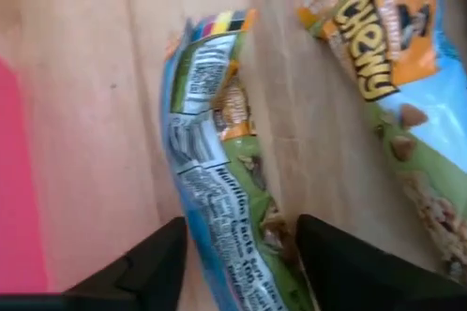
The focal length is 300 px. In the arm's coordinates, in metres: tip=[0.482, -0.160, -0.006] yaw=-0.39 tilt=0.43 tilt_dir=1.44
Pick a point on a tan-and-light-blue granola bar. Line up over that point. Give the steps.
Tan-and-light-blue granola bar: pixel (220, 169)
Going straight down, the gripper lands at: (241, 224)
Offset right in the picture ≈ -0.005 m
Offset up in the picture ≈ 0.017 m
Picture right, in the arm's axes = (cos(yaw), sin(yaw)) = (cos(-0.39), sin(-0.39)) = (0.925, -0.380)
Picture up, in the arm's axes = (-sin(yaw), cos(yaw)) = (0.380, 0.925)
Move = offset right * picture right + offset up * picture up = -0.005 * (0.925, -0.380) + 0.017 * (0.380, 0.925) = (0.002, 0.018) m
Goal = tip + move = (0.482, -0.160) + (0.002, 0.018) = (0.484, -0.142) m
Length of the move = sqrt(0.002^2 + 0.018^2) = 0.018 m
Lined up before moving (within 0.02 m)? 0.018 < 0.02, so yes
